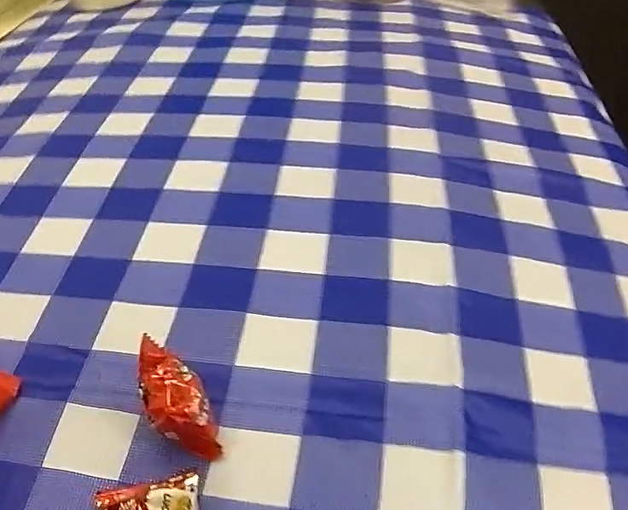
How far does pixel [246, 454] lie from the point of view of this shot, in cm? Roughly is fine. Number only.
20
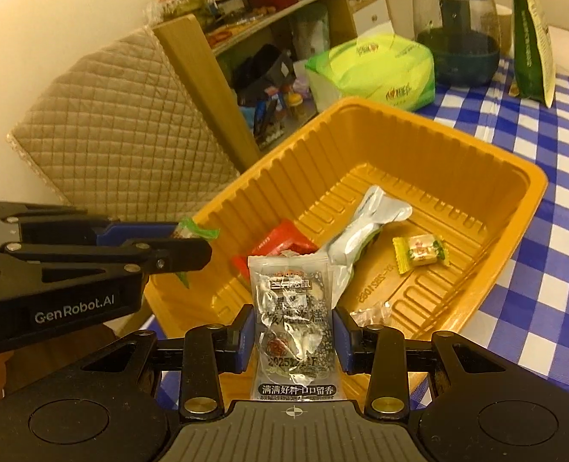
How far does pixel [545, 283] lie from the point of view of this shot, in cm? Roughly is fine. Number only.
19
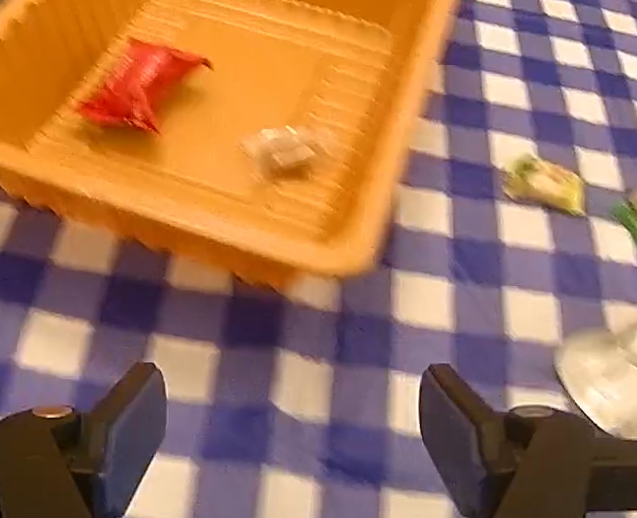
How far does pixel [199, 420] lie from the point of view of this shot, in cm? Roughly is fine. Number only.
30
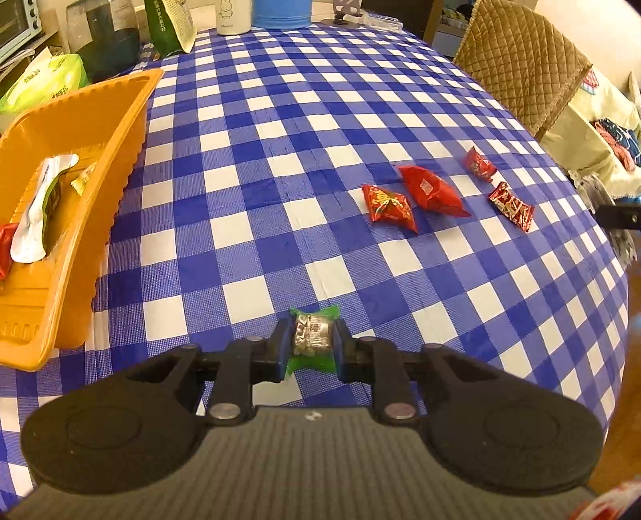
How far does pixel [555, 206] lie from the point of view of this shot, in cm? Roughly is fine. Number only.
27
